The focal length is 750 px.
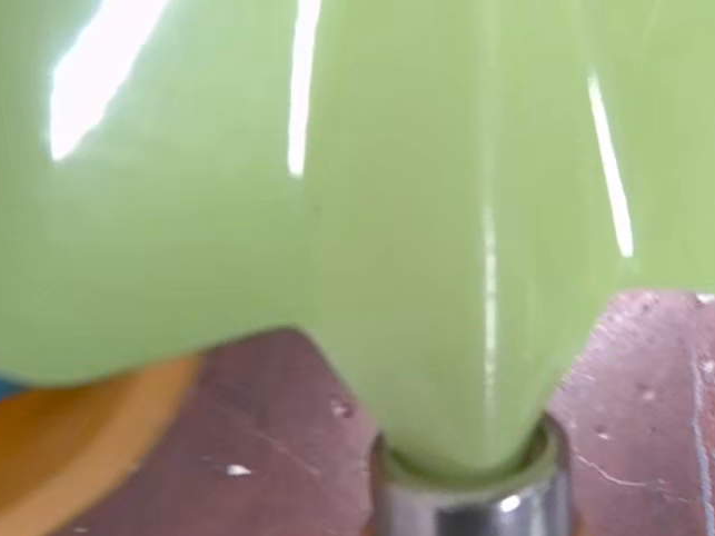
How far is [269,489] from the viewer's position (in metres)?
0.19

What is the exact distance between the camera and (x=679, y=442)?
17.8cm

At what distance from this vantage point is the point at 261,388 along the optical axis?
0.586ft

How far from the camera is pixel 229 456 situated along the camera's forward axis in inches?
7.29

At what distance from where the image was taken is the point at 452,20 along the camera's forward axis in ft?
0.16

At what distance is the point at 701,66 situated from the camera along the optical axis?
51 mm

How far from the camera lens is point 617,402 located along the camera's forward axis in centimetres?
17.5
